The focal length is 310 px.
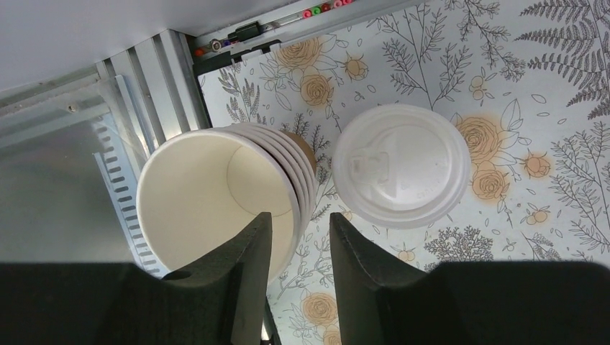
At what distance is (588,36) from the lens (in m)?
0.231

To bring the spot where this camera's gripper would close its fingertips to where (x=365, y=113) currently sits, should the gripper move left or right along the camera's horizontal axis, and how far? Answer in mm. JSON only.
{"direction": "right", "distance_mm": 44}

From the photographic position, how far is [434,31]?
248mm

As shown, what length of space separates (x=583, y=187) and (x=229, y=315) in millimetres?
311

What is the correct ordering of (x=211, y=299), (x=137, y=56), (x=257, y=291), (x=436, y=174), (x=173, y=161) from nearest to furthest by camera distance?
(x=211, y=299), (x=257, y=291), (x=173, y=161), (x=436, y=174), (x=137, y=56)

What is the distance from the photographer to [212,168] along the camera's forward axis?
209 mm

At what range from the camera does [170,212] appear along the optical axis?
0.177 m

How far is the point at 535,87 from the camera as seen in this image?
244 mm

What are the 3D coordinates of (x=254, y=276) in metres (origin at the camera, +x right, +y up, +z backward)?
(-0.016, -0.031, -0.094)

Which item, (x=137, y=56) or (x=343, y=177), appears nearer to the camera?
(x=343, y=177)

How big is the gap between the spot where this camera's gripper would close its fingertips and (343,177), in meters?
0.094

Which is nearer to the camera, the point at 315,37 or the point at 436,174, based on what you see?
the point at 436,174

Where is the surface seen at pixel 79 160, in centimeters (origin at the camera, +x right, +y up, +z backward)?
(-24.8, 1.7, -33.4)

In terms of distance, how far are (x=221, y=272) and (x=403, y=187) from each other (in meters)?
0.182

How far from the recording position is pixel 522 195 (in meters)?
0.263

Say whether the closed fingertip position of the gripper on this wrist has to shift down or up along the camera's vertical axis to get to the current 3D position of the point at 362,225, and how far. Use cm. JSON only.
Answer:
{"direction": "down", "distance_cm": 2.8}

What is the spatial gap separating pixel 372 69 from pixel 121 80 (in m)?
0.242

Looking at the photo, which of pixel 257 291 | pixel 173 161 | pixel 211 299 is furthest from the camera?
pixel 173 161

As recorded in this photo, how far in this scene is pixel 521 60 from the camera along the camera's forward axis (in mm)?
241

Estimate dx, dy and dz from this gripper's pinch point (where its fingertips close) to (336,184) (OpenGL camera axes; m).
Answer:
(0.025, 0.012, -0.089)

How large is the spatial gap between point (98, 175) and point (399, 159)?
0.314m

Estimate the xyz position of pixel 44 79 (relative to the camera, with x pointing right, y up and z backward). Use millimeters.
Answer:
(-271, 100, -317)

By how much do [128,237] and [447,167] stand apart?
0.334m

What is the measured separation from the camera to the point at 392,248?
294 millimetres

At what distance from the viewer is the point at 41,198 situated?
354 millimetres

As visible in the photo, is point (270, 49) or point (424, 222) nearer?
point (424, 222)

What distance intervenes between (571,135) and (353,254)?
0.260 m
